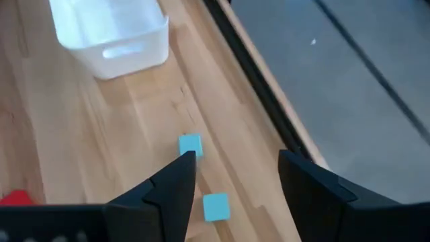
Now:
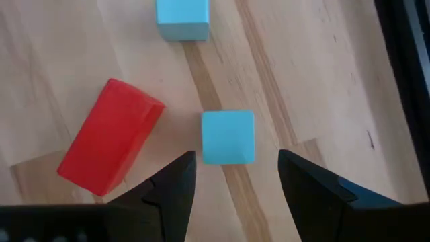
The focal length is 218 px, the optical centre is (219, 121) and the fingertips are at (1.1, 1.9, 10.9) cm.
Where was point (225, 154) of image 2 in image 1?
[215, 215]
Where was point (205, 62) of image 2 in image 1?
[200, 168]
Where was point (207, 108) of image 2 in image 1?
[204, 193]
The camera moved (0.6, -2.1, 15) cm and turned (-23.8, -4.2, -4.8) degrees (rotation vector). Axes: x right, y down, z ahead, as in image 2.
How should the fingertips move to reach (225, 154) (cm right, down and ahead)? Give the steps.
Match in image 1: (215, 215)
Lens distortion: small
With the camera's turn undone = (215, 215) rotated by (23.8, 4.2, 4.8) degrees = (227, 119)
Parallax in y = 119 - 154 = -35 px
Pixels from centre = 119 - 121 = -2 px
Depth = (focal length · move down - pixels from centre · move ahead) / parallax = (218 · (-2.1) - (-2) · 15) / (-35) = (-457.8 - (-30)) / (-35) = -427.8 / (-35) = 12.2 cm
Right of the camera = (x - centre x) · depth / focal length = (225 - 219) · 12.2 / 218 = 0.3 cm
Down from the camera = (y - centre y) · depth / focal length = (154 - 121) · 12.2 / 218 = 1.8 cm
From the fingertips = (right, down, depth) - fingertips = (0.3, 1.8, 12.2) - (1.1, 1.9, 10.9) = (-0.8, -0.1, 1.3) cm
Would closing now pinch that exact spot? maybe
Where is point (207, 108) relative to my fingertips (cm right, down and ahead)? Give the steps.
Match in image 1: (204, 193)
Lens distortion: small, but the parallax is too slight for a reliable depth
Depth ≈ 15.2 cm
Right of the camera = (x - centre x) · depth / focal length = (207 - 219) · 15.2 / 218 = -0.8 cm
Down from the camera = (y - centre y) · depth / focal length = (108 - 121) · 15.2 / 218 = -0.9 cm
From the fingertips = (right, down, depth) - fingertips = (-0.8, -0.9, 15.2) - (1.1, 1.9, 10.9) = (-1.9, -2.8, 4.3) cm
Would closing now pinch that exact spot? no
